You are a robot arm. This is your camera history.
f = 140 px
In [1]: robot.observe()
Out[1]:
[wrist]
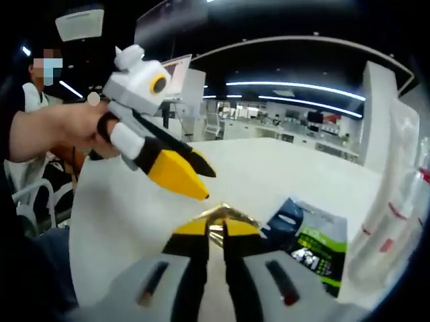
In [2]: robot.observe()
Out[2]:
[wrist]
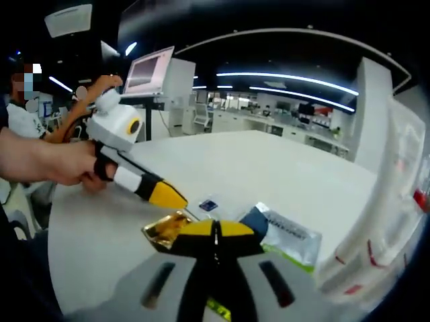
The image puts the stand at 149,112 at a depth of 0.7 metres.
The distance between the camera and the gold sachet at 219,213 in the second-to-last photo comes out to 0.2 metres.
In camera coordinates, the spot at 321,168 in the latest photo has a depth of 0.4 metres.
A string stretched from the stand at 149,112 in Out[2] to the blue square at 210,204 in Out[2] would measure 0.7 metres.
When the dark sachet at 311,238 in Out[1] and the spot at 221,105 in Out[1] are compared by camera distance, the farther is the spot at 221,105 in Out[1].
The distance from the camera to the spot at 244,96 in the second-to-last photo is 5.0 metres.
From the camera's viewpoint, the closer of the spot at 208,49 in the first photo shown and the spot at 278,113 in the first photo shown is the spot at 208,49 in the first photo shown.
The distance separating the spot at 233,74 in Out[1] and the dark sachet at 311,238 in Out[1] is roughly 5.3 metres.
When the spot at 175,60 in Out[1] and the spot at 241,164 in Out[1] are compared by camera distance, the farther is the spot at 175,60 in Out[1].
